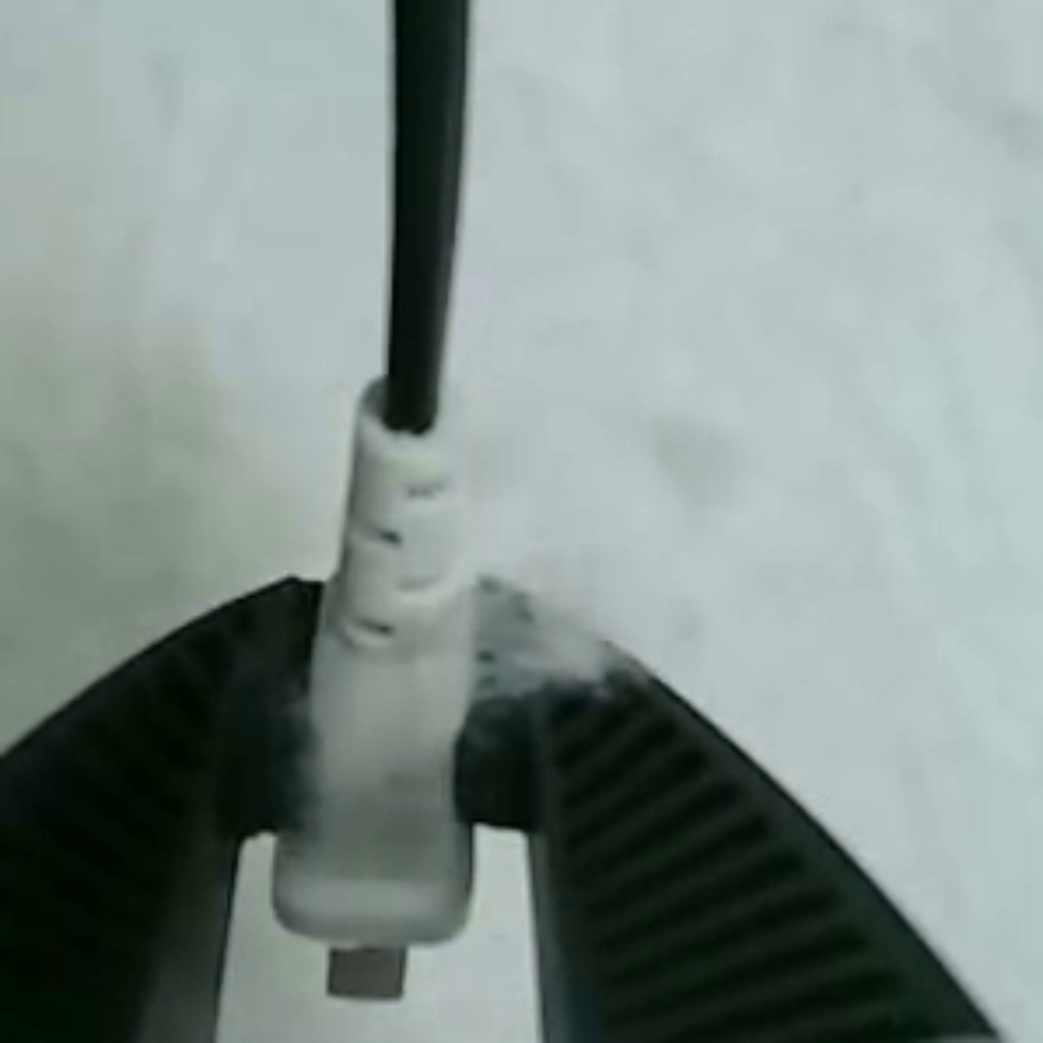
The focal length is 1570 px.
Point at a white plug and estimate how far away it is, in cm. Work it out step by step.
Position in the image: (372, 859)
Opposite edges: (313, 667), (473, 670)
Span in the image = √((473 − 313)² + (670 − 667)²) = 160 px
Physical span ≈ 1.2 cm
Distance from the camera = focal length × physical span ÷ span in the image = 1570 × 1.2 ÷ 160 = 11.8 cm
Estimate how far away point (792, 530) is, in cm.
17.0
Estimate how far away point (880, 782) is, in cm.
16.6
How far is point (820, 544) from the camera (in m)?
0.169
